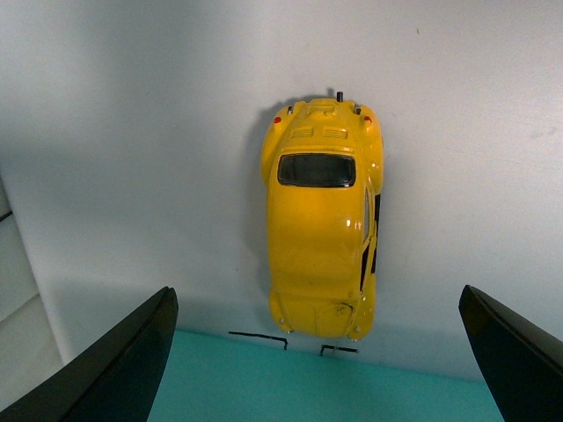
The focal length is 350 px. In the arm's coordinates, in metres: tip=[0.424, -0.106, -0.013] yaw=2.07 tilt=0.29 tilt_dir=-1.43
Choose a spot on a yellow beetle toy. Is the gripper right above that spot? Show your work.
Yellow beetle toy: pixel (325, 221)
Going straight down, the gripper lands at: (321, 261)
Gap right in the image ~ 0.000 m
Gap up in the image ~ 0.014 m
Image right, in the arm's axes = (cos(yaw), sin(yaw)) = (cos(2.07), sin(2.07)) = (-0.479, 0.878)
Image up, in the arm's axes = (-sin(yaw), cos(yaw)) = (-0.878, -0.479)
Move = gap right * image right + gap up * image up = 0.000 * (-0.479, 0.878) + 0.014 * (-0.878, -0.479) = (-0.012, -0.007) m
New position = tip + move = (0.424, -0.106) + (-0.012, -0.007) = (0.412, -0.113) m
Distance to move = sqrt((-0.012)**2 + (-0.007)**2) = 0.014 m
Lined up (within 0.02 m)? 0.014 < 0.02, so yes
